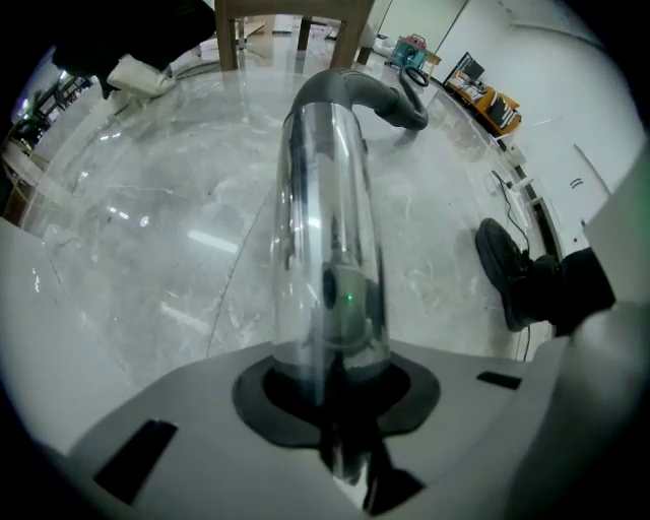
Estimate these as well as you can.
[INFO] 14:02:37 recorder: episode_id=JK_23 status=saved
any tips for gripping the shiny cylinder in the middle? Grip gently, it looks smooth and slippery.
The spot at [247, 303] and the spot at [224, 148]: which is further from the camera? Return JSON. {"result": "spot at [224, 148]"}
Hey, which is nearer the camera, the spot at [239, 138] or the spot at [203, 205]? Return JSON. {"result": "spot at [203, 205]"}
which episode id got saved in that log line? The saved episode id is JK_23.
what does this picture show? A wide-angle wrist view of a shiny upright tube with a dark curved end, over a glossy pale floor with a person's black shoe to the right.
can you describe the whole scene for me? A shiny tube stands upright close to the camera, with a dark curved piece at its top end and a black collar around its base. Behind it is a glossy, pale marbled floor with a wooden piece of furniture at the top of the view. A black shoe and trouser leg are on the right, near a cable and a white wall.
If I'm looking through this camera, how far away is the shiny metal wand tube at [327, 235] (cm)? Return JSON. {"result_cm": 5.6}
